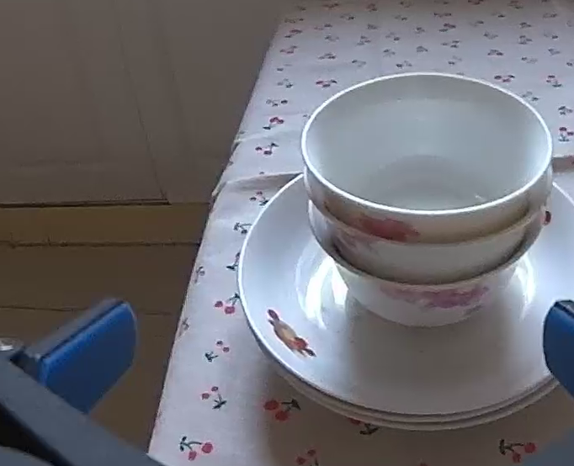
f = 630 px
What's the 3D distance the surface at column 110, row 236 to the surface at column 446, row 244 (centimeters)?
approx 105.3 centimeters

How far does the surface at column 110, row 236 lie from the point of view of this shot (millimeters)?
Estimated at 1208 millimeters.

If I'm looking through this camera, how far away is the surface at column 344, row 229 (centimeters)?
Roughly 25.3 centimeters from the viewpoint.

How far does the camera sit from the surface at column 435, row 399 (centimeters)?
About 27.3 centimeters from the camera.

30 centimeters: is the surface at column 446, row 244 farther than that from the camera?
No.

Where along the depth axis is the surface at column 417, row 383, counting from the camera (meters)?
Maybe 0.282 meters.

